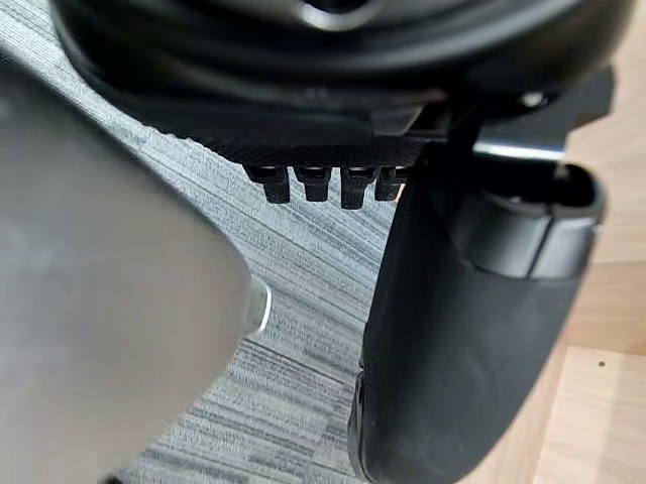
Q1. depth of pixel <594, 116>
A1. Close to 4.8 centimetres.

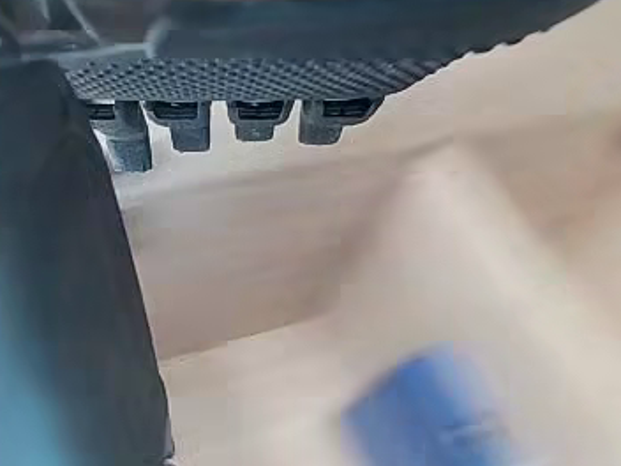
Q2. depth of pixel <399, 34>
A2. Close to 6.4 centimetres.

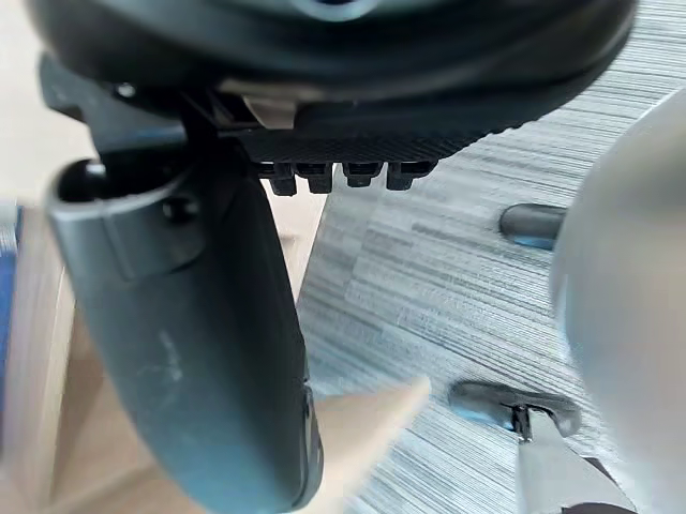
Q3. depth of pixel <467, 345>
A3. Close to 57.7 centimetres.

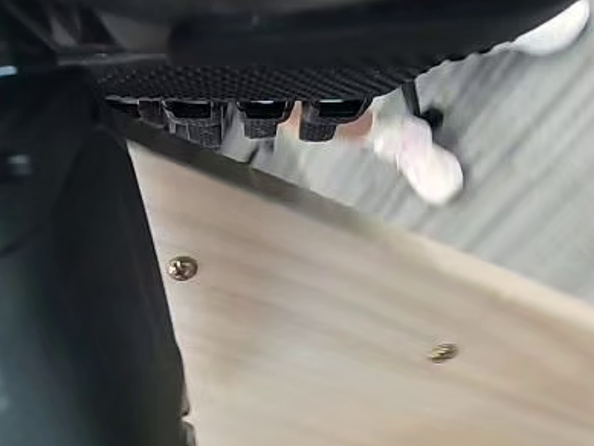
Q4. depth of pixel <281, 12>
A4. Close to 5.2 centimetres.

